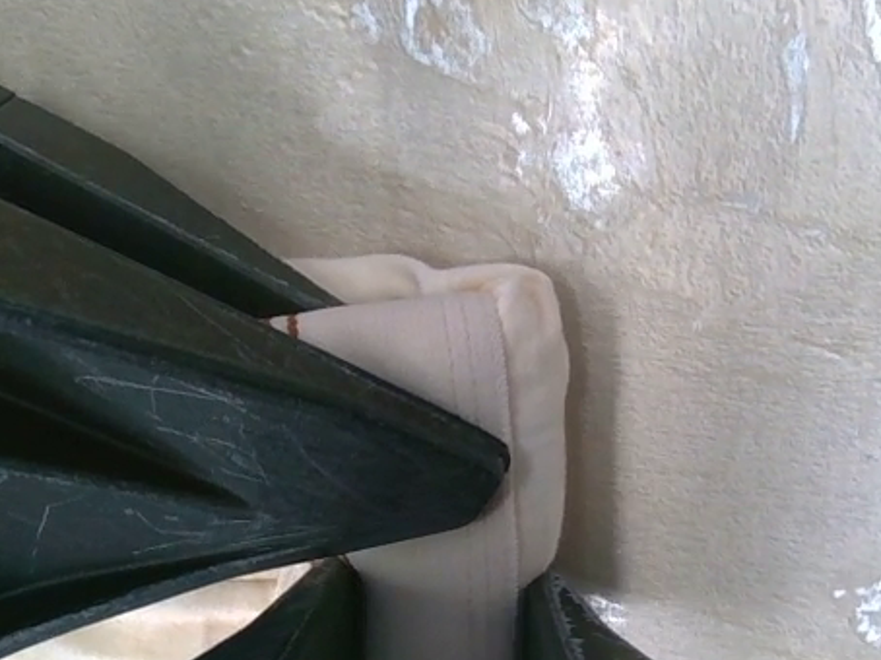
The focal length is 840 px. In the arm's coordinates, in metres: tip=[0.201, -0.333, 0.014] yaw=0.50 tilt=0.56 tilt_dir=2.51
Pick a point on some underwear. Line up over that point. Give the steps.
Underwear: pixel (439, 633)
Spot straight below the gripper: (443, 571)
Gap right in the picture: about 0.004 m
Gap up in the picture: about -0.001 m
Picture right, in the arm's axes = (cos(yaw), sin(yaw)) = (cos(0.50), sin(0.50)) = (0.878, 0.479)
Picture up, in the arm's axes = (-sin(yaw), cos(yaw)) = (-0.479, 0.878)
Move = gap right * picture right + gap up * picture up = 0.004 * (0.878, 0.479) + (-0.001) * (-0.479, 0.878) = (0.004, 0.001) m
Target = tip + move = (0.201, -0.333) + (0.004, 0.001) = (0.205, -0.332) m
Distance to move = sqrt(0.004^2 + 0.001^2) = 0.004 m
Lined up already (within 0.02 m)? 0.004 < 0.02, so yes
